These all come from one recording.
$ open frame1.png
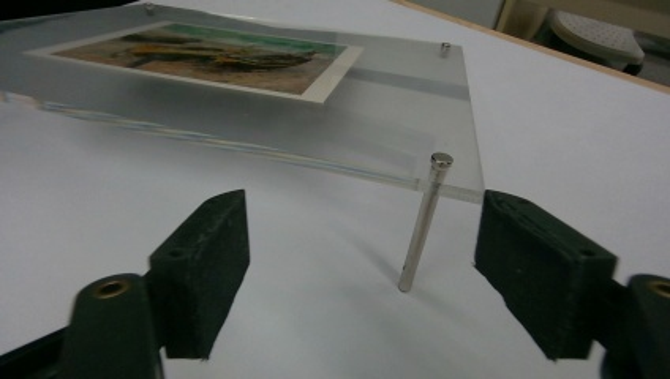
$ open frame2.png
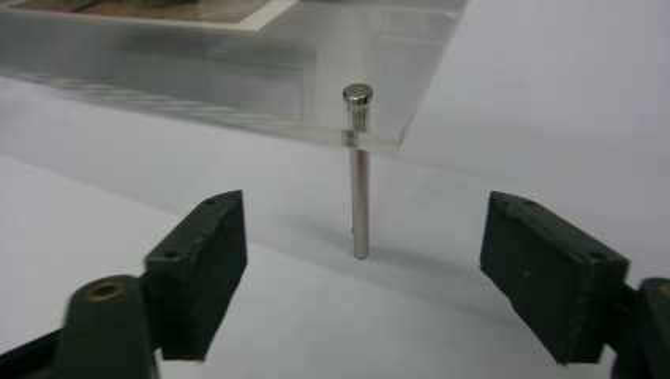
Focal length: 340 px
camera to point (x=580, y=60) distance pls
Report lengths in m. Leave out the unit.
0.167
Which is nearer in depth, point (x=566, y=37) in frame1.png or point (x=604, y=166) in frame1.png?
point (x=604, y=166) in frame1.png
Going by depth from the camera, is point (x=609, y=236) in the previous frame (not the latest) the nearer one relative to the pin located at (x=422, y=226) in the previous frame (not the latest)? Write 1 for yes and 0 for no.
0
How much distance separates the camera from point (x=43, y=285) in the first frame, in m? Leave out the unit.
0.161
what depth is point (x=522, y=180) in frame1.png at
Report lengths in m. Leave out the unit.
0.208
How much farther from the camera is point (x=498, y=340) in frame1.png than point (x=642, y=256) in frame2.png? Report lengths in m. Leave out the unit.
0.029
